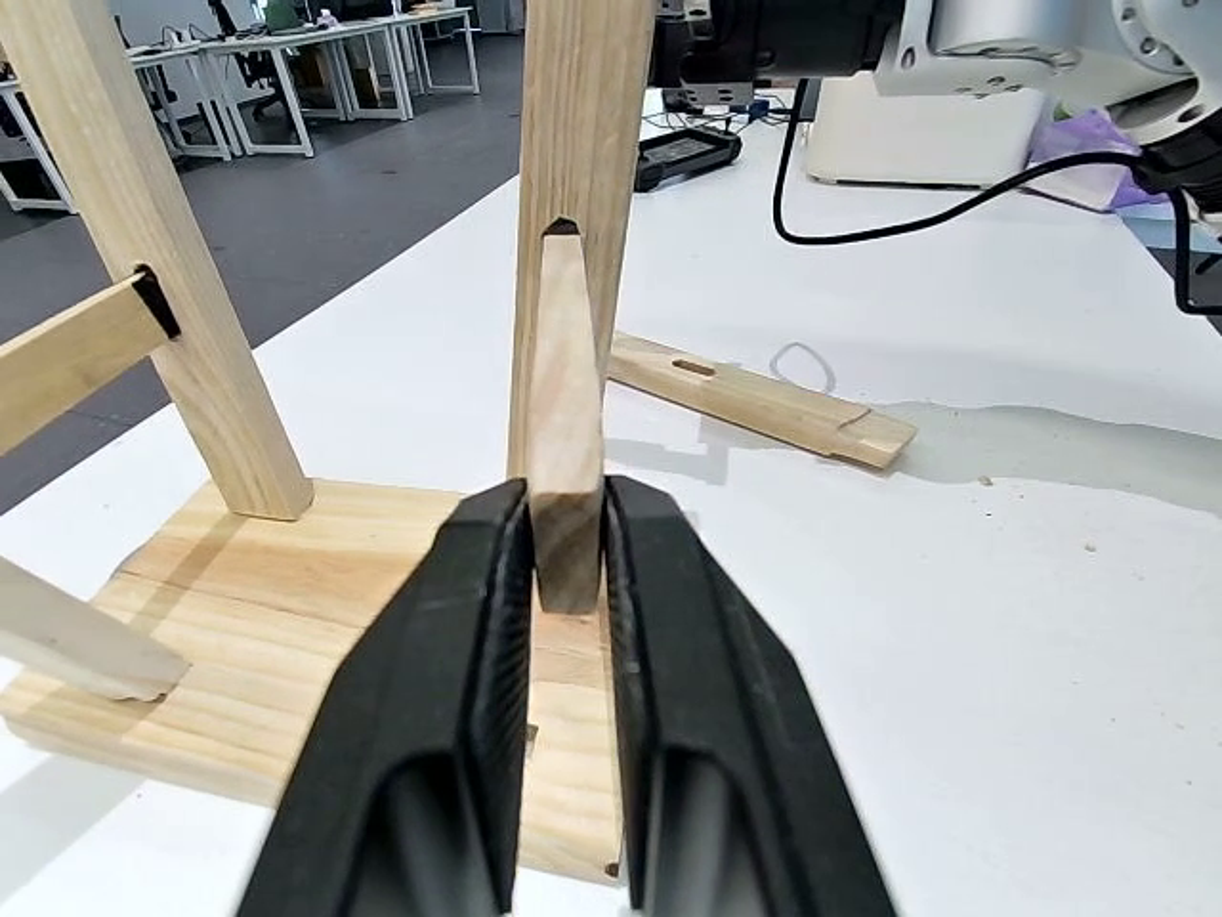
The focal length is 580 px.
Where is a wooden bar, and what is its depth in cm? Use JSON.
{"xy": [62, 42], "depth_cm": 16.8}
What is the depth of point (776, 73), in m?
0.236
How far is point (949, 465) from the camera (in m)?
0.327
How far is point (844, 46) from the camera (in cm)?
22.5
